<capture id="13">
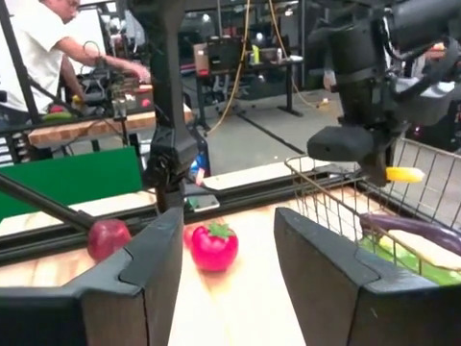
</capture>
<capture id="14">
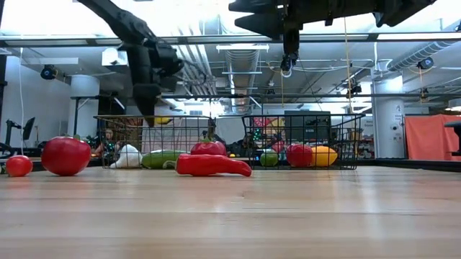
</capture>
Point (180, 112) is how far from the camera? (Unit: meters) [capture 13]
Approximately 0.51 meters
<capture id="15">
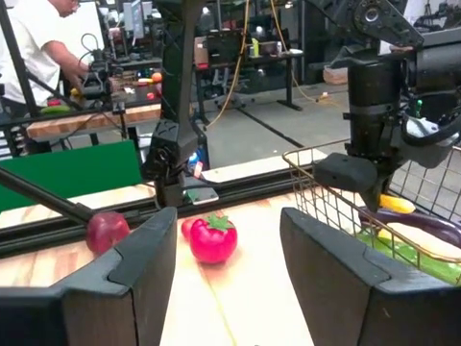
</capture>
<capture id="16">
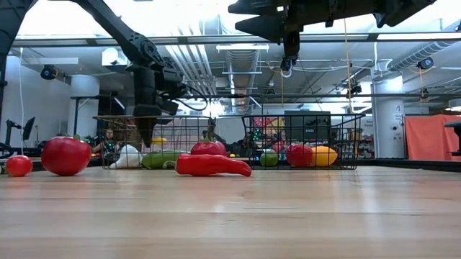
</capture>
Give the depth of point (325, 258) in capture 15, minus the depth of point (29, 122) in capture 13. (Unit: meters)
-1.38 meters
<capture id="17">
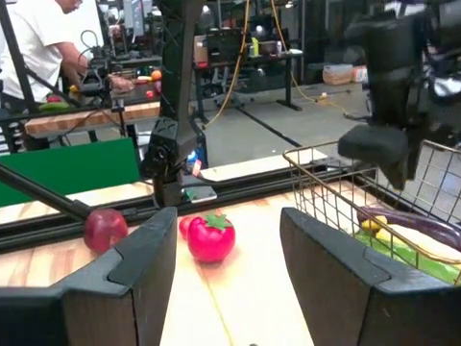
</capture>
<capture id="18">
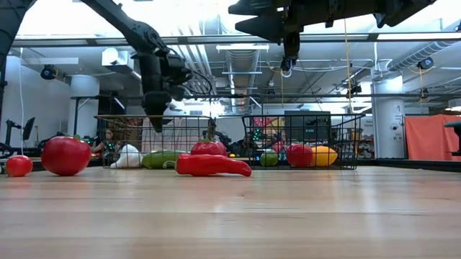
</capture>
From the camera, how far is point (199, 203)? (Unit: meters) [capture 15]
Approximately 0.57 meters
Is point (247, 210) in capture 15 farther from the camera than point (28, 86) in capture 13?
No
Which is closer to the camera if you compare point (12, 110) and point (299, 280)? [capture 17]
Point (299, 280)
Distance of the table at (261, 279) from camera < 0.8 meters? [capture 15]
Yes
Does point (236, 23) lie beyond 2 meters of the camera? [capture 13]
Yes
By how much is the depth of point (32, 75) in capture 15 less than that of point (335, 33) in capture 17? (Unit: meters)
3.32 meters
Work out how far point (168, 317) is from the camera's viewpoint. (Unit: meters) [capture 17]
Approximately 0.37 meters
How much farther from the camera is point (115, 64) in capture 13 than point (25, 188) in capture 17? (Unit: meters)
1.00 meters
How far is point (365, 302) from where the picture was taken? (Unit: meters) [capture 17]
Approximately 0.07 meters
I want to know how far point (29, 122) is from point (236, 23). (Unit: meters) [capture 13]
Approximately 3.01 meters
